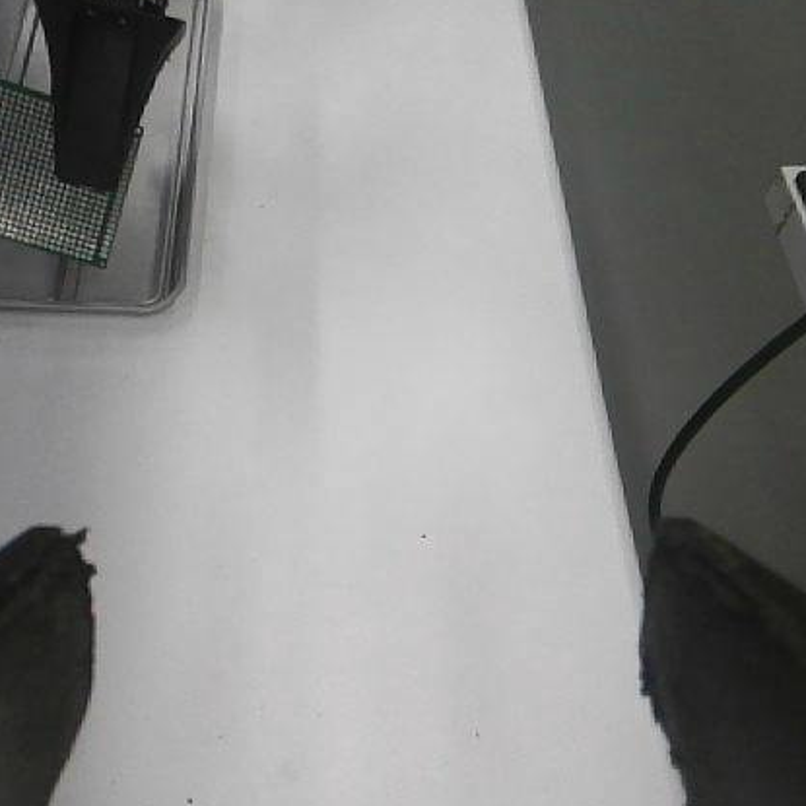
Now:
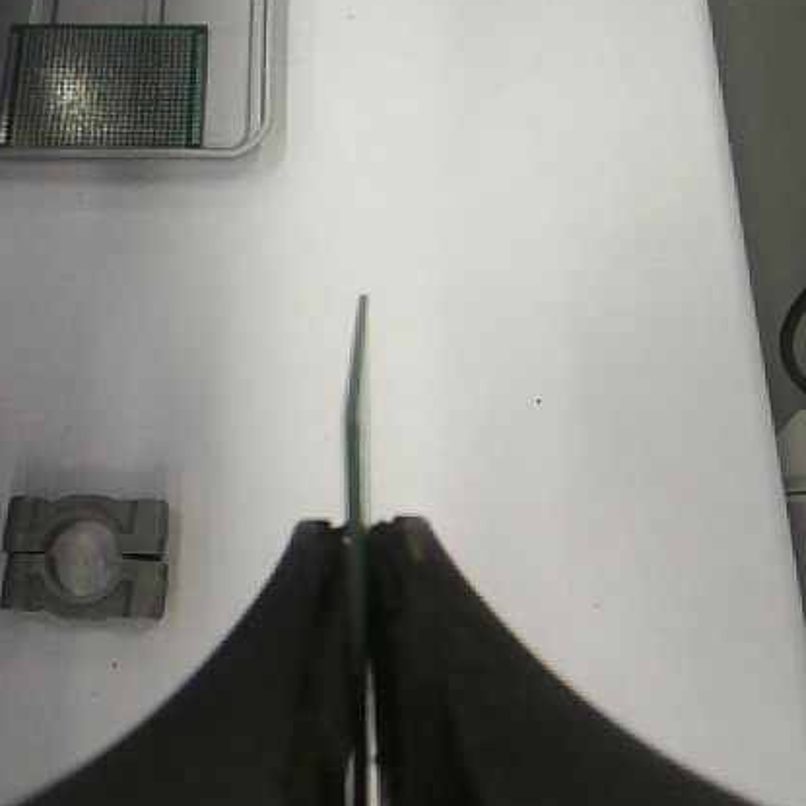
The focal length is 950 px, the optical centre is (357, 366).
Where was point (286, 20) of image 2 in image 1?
[203, 205]
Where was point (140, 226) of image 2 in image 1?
[54, 368]
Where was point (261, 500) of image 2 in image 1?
[149, 624]
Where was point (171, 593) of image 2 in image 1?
hidden
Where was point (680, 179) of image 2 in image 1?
[545, 347]
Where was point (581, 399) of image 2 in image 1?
[460, 533]
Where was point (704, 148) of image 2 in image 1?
[564, 323]
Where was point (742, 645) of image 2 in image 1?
[616, 772]
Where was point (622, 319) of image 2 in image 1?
[497, 463]
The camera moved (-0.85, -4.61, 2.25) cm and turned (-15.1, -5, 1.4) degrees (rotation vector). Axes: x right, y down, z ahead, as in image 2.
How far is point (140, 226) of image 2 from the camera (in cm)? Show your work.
Match in image 1: (54, 368)
Lens distortion: small
Without the rotation = (54, 368) rotated by (15.1, 5, -1.4) degrees = (132, 121)
Disparity in y = 121 - 226 = -105 px
Pixels from centre = 121 - 366 = -245 px
Depth = (focal length * move down - pixels from centre * move ahead) / disparity = (950 * (-4.61) - (-245) * 2.25) / (-105) = (-4379.5 - (-551.25)) / (-105) = -3828.25 / (-105) = 36.5 cm
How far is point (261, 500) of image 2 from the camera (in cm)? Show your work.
Match in image 1: (149, 624)
Lens distortion: small
Without the rotation = (149, 624) rotated by (15.1, 5, -1.4) degrees = (244, 369)
Disparity in y = 369 - 500 = -131 px
Pixels from centre = 369 - 366 = 3 px
Depth = (focal length * move down - pixels from centre * move ahead) / disparity = (950 * (-4.61) - 3 * 2.25) / (-131) = (-4379.5 - 6.75) / (-131) = -4386.25 / (-131) = 33.5 cm
